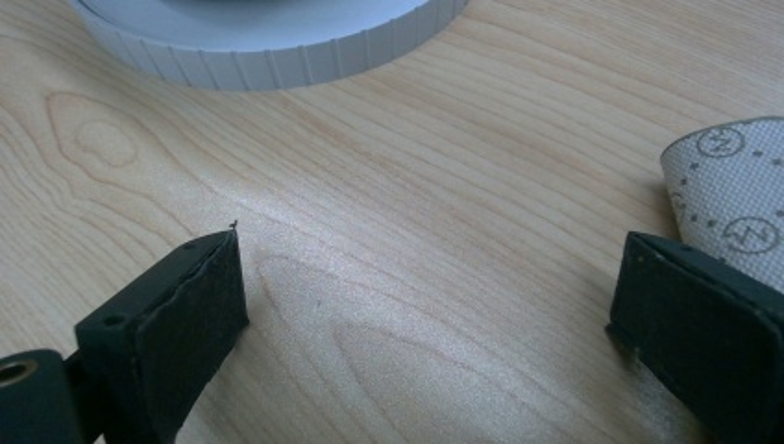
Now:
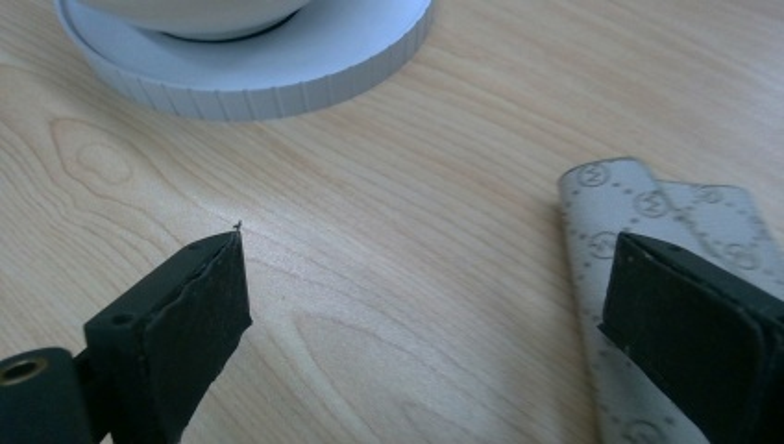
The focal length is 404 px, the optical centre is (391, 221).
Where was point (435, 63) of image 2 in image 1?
[489, 18]
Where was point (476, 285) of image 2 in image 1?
[560, 286]
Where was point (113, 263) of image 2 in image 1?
[115, 261]
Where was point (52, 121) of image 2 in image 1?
[48, 96]
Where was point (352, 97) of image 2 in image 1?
[392, 59]
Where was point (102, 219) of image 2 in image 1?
[103, 208]
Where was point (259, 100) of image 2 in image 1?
[284, 63]
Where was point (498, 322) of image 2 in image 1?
[592, 334]
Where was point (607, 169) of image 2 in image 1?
[741, 133]
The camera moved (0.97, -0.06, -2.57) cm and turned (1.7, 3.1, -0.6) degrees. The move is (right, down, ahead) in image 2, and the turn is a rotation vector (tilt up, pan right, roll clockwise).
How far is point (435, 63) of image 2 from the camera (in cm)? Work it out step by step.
In image 1: (489, 18)
Lens distortion: small
Corrected for the turn = (489, 18) rotated by (-1.7, -3.1, 0.6) degrees = (467, 36)
Parallax in x = 467 − 435 = 32 px
Pixels from centre = 467 − 391 = 76 px
Depth = (focal length × move right − pixels from centre × move ahead) / parallax = (404 × 0.97 − 76 × (-2.57)) / 32 = (391.88 − (-195.32)) / 32 = 587.2 / 32 = 18.4 cm
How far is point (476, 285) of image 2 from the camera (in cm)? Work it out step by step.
In image 1: (560, 286)
Lens distortion: small
Corrected for the turn = (560, 286) rotated by (-1.7, -3.1, 0.6) degrees = (535, 299)
Parallax in x = 535 − 476 = 59 px
Pixels from centre = 535 − 391 = 144 px
Depth = (focal length × move right − pixels from centre × move ahead) / parallax = (404 × 0.97 − 144 × (-2.57)) / 59 = (391.88 − (-370.08)) / 59 = 761.96 / 59 = 12.9 cm
